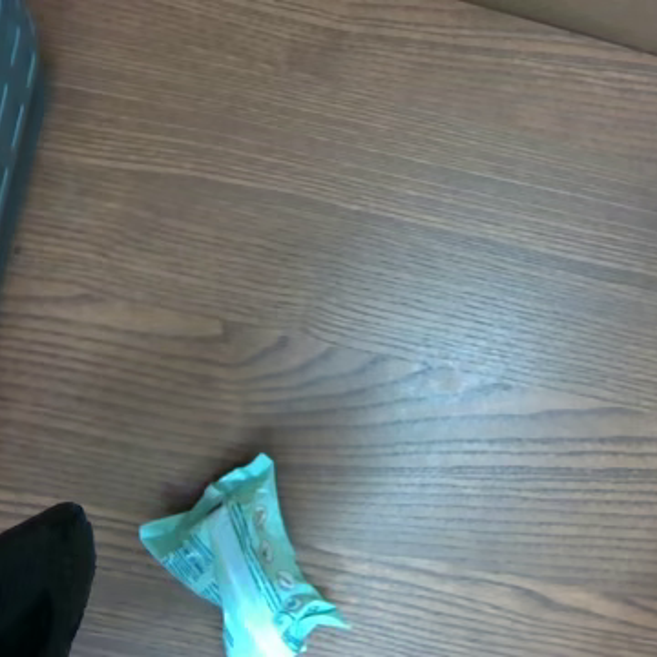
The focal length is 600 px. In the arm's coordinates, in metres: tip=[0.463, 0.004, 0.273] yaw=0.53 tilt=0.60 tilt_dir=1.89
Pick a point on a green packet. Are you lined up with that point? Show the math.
Green packet: pixel (221, 546)
Going straight down, the gripper lands at: (328, 440)
Gap right in the image ~ -0.057 m
Gap up in the image ~ -0.054 m
Image right, in the arm's axes = (cos(yaw), sin(yaw)) = (cos(0.53), sin(0.53)) = (0.863, 0.506)
Image up, in the arm's axes = (-sin(yaw), cos(yaw)) = (-0.506, 0.863)
Move = gap right * image right + gap up * image up = -0.057 * (0.863, 0.506) + (-0.054) * (-0.506, 0.863) = (-0.022, -0.075) m
Goal = tip + move = (0.463, 0.004) + (-0.022, -0.075) = (0.441, -0.071) m
Length of the move = sqrt((-0.022)**2 + (-0.075)**2) = 0.078 m
Lined up (within 0.02 m)? 0.078 >= 0.02, so no
